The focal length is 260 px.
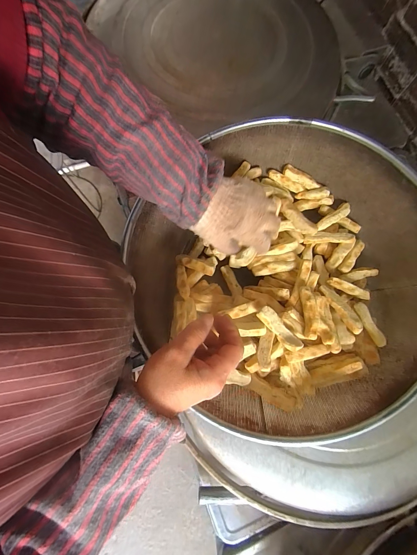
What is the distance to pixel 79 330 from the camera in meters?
0.174

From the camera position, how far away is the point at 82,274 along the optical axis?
193 millimetres

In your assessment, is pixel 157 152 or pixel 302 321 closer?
pixel 157 152

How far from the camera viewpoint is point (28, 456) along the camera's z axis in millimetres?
166

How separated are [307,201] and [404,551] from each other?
0.572 meters

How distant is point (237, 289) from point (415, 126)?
2.437ft

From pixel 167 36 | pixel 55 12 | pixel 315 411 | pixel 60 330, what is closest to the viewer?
pixel 60 330

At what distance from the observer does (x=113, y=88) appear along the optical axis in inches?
10.34

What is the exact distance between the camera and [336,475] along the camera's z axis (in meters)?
0.404

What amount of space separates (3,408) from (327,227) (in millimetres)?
469

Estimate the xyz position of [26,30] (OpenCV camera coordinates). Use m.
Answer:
(-0.147, -0.200, 0.212)

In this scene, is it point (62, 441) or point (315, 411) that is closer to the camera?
point (62, 441)

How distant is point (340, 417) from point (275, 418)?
3.23 inches

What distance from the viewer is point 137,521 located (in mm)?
1052

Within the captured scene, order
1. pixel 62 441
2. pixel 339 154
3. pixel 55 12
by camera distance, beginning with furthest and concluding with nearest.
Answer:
pixel 339 154 → pixel 55 12 → pixel 62 441

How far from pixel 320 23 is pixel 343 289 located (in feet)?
2.342

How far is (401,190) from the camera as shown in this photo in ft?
1.289

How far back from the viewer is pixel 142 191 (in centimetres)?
32.5

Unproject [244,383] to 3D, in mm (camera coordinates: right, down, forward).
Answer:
(49, 146, 362)

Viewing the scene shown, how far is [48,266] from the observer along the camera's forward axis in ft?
0.560

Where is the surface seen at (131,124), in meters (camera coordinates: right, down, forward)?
(-0.079, -0.159, 0.270)

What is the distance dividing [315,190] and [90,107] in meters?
0.362

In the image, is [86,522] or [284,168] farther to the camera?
[284,168]
